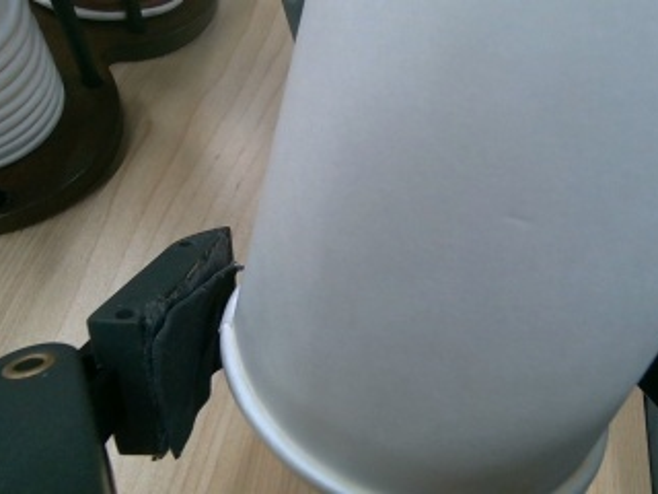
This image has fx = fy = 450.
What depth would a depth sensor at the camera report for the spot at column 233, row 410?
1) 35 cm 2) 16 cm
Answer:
2) 16 cm
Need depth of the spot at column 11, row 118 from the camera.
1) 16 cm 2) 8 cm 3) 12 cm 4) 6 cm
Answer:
1) 16 cm
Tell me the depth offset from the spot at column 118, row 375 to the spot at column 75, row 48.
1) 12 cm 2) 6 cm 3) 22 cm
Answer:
1) 12 cm
